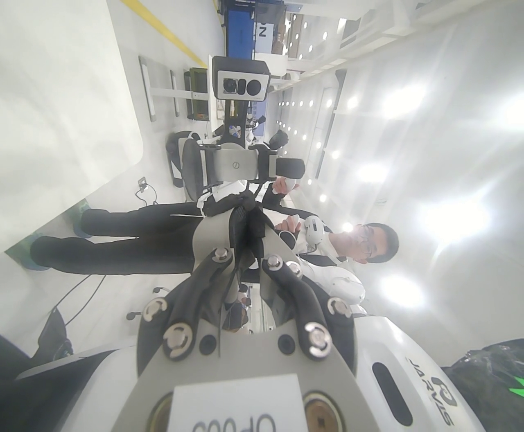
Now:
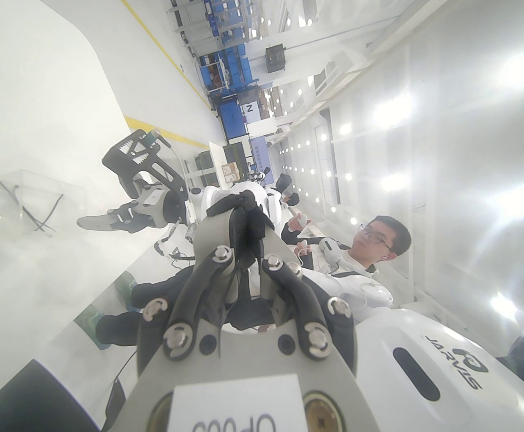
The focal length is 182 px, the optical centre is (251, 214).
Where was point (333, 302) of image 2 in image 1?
on the gripper
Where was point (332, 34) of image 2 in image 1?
out of view
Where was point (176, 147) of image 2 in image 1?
[162, 46]
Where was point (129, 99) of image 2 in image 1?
out of view
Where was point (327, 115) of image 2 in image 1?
[341, 77]
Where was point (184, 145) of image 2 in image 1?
[173, 48]
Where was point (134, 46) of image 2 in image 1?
out of view
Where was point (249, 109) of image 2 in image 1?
[262, 32]
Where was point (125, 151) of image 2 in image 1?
out of view
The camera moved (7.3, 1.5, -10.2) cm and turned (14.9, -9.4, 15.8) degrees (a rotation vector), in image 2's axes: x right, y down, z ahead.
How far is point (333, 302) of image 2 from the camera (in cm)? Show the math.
Same point in image 1: it moves with the camera, so can't triangulate
Estimated depth ≈ 7.8 cm
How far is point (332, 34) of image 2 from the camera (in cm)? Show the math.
Same point in image 1: out of view, so can't triangulate
Estimated depth ≈ 378.7 cm
